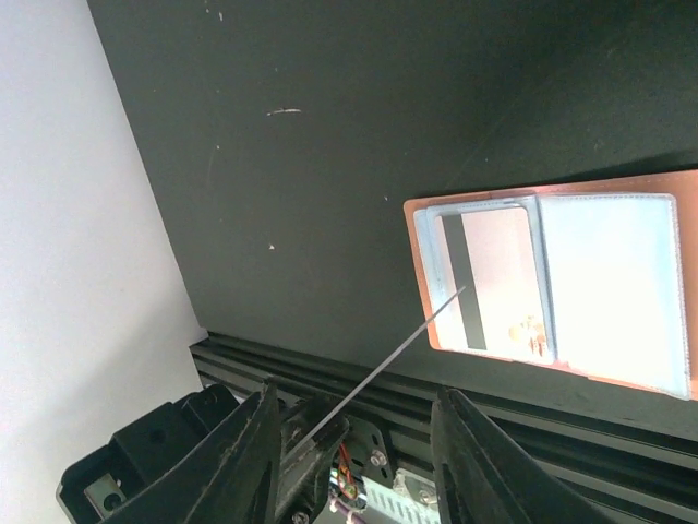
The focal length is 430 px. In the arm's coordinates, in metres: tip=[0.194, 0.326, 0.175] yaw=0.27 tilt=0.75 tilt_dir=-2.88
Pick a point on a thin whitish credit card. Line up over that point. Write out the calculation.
Thin whitish credit card: pixel (488, 246)
Spot straight below the gripper: (587, 227)
Gap right in the picture ≈ -0.046 m
Gap up in the picture ≈ -0.021 m
Picture right, in the arm's axes = (cos(yaw), sin(yaw)) = (cos(0.27), sin(0.27)) = (0.964, 0.267)
Picture up, in the arm's axes = (-sin(yaw), cos(yaw)) = (-0.267, 0.964)
Move = gap right · picture right + gap up · picture up = -0.046 · (0.964, 0.267) + (-0.021) · (-0.267, 0.964) = (-0.039, -0.033) m
Goal = tip + move = (0.194, 0.326) + (-0.039, -0.033) = (0.155, 0.293) m
Distance to move = √((-0.039)² + (-0.033)²) = 0.051 m
Lined up to begin with (within 0.02 m)? 0.051 ≥ 0.02, so no
